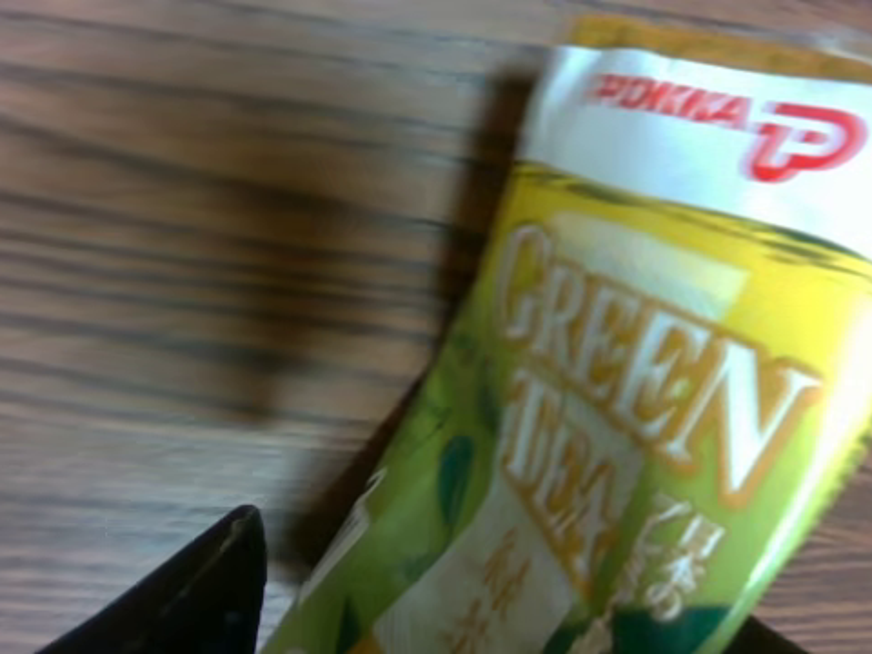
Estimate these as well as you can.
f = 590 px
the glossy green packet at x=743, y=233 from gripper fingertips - 6.5 centimeters.
